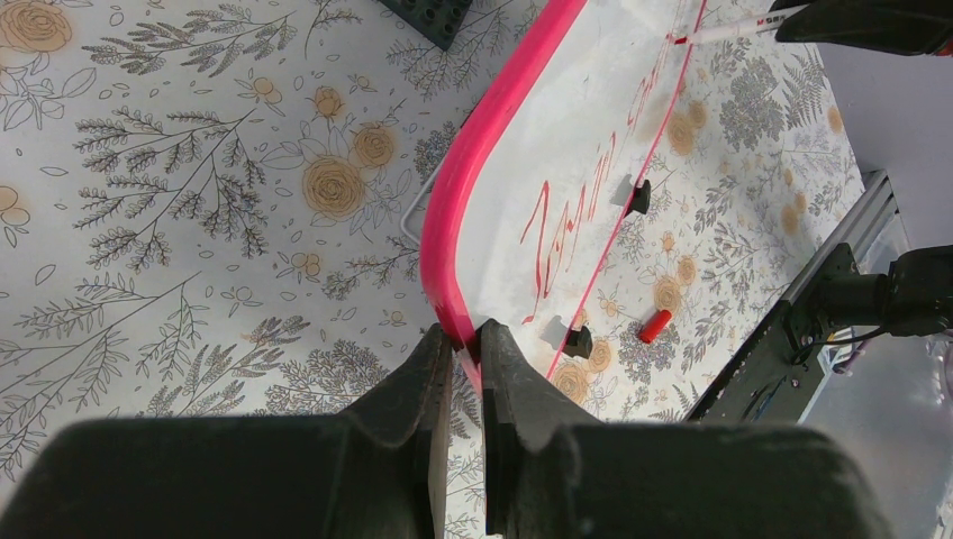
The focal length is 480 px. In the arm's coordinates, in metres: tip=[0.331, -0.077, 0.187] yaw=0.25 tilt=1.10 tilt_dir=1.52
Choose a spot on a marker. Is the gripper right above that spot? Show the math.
Marker: pixel (769, 21)
Going straight down, the gripper lands at: (333, 338)
Gap right in the image: about 0.200 m
Gap up in the image: about 0.184 m
Image right, in the arm's axes = (cos(yaw), sin(yaw)) = (cos(0.25), sin(0.25)) = (0.969, 0.247)
Image up, in the arm's axes = (-sin(yaw), cos(yaw)) = (-0.247, 0.969)
Move = gap right * image right + gap up * image up = 0.200 * (0.969, 0.247) + 0.184 * (-0.247, 0.969) = (0.148, 0.228) m
Goal = tip + move = (0.331, -0.077) + (0.148, 0.228) = (0.479, 0.151) m
Distance to move = sqrt(0.148^2 + 0.228^2) = 0.272 m
Lined up (within 0.02 m)? 0.272 >= 0.02, so no
